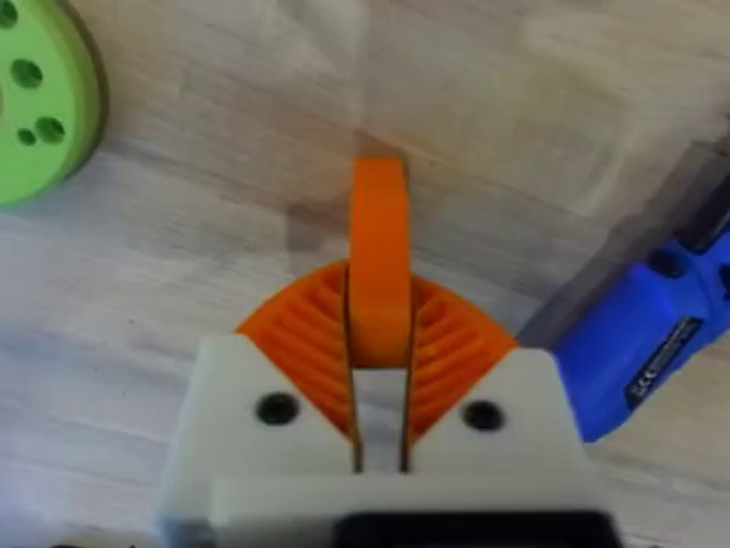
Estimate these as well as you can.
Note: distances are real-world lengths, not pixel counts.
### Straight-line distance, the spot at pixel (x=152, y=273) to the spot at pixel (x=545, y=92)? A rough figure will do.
7 inches

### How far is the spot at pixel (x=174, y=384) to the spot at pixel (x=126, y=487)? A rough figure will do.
3 inches

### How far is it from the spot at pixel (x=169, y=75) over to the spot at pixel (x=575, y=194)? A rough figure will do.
7 inches

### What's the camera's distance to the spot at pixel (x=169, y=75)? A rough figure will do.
8 inches

